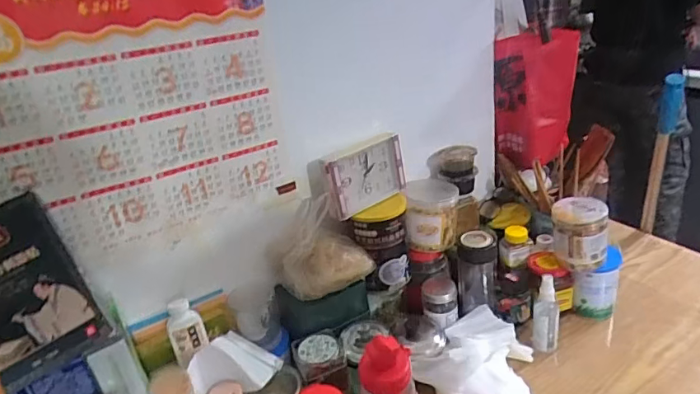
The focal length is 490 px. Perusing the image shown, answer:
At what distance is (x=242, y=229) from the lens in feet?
2.426

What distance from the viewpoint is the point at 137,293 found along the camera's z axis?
26.88 inches

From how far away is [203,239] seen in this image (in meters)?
0.710

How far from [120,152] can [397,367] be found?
0.436 meters

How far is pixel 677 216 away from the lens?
1998 millimetres

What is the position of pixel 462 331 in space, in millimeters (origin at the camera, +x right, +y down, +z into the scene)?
(181, 217, 796)

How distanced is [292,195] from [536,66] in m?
0.507

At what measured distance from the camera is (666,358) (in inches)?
31.35

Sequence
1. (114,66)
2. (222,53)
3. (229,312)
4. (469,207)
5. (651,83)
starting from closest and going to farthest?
(114,66)
(222,53)
(229,312)
(469,207)
(651,83)

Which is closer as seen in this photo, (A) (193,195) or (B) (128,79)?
(B) (128,79)

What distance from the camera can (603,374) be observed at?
78.0 centimetres

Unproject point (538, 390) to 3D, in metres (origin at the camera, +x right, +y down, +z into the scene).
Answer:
(0.293, 0.301, 0.769)

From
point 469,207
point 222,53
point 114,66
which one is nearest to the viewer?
point 114,66

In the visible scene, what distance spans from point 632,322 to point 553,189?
29.0cm

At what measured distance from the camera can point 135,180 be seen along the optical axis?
633 millimetres

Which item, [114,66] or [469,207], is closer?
[114,66]

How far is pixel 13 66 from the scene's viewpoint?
0.533 meters

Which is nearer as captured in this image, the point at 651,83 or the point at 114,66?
the point at 114,66

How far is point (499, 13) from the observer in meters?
1.002

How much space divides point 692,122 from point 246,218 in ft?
5.954

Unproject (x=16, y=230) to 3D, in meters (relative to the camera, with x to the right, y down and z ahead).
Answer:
(-0.369, 0.037, 0.547)

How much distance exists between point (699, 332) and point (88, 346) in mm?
931

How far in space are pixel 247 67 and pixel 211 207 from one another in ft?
0.663
